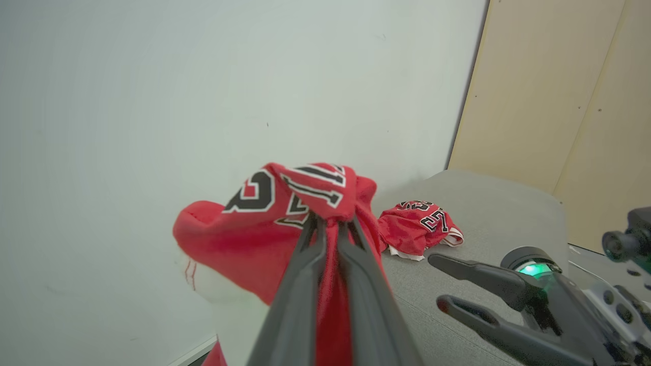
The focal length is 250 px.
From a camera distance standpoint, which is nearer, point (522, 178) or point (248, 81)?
point (248, 81)

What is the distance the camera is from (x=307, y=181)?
9.2 cm

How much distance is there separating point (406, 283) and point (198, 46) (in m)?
0.589

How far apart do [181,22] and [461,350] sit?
28.15 inches

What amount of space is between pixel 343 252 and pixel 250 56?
529 mm

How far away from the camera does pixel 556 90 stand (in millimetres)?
1195

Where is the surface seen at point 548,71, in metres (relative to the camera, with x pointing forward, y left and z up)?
(1.197, -1.125, 0.621)

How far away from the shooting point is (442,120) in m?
1.389

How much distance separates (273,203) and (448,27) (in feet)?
4.470

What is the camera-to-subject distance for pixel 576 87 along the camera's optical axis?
3.757ft

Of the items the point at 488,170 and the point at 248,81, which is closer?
the point at 248,81

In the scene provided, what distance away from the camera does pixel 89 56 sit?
0.321 metres

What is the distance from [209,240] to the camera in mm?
120

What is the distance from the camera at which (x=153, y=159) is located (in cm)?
42.1

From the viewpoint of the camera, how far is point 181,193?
47.3cm

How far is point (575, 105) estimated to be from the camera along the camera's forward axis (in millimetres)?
1164

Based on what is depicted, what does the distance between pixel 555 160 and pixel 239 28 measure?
1.616m

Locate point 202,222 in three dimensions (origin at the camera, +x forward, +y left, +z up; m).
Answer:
(0.119, 0.060, -0.014)

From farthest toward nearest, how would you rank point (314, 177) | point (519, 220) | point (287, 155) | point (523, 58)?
point (523, 58), point (519, 220), point (287, 155), point (314, 177)

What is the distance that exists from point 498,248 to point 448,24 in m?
1.021

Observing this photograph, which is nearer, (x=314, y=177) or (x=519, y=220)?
(x=314, y=177)

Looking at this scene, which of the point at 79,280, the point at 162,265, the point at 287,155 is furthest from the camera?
the point at 287,155

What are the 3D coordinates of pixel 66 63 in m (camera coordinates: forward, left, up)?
(0.307, 0.345, 0.173)
